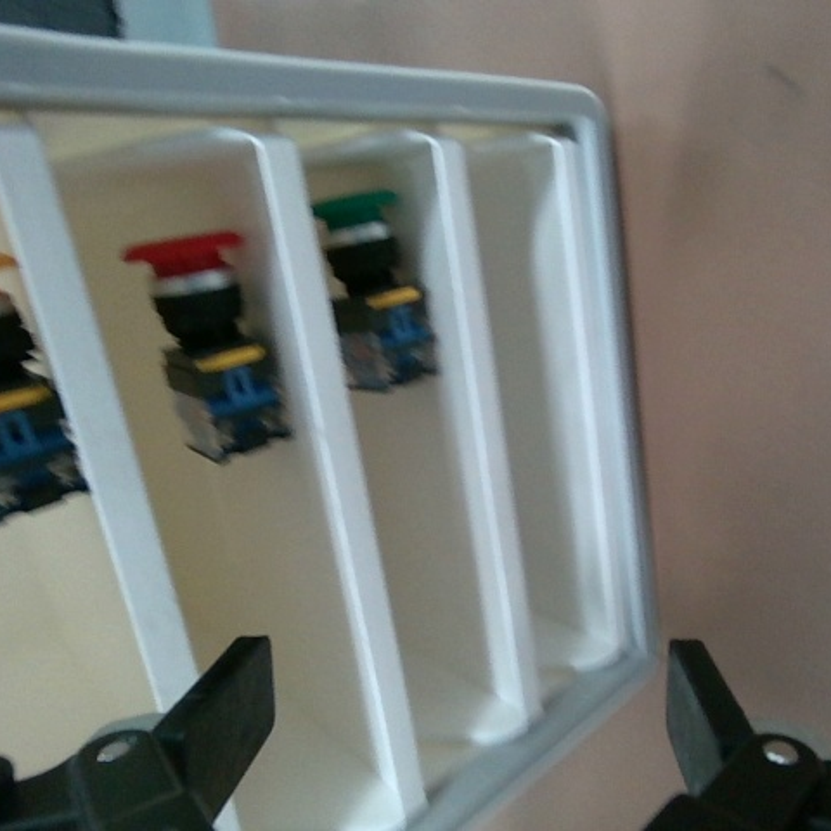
Direction to move the gripper sideways, toward the green cap near column 355, row 208: left.
Gripper direction (vertical, image) to get away from the green cap near column 355, row 208: down.
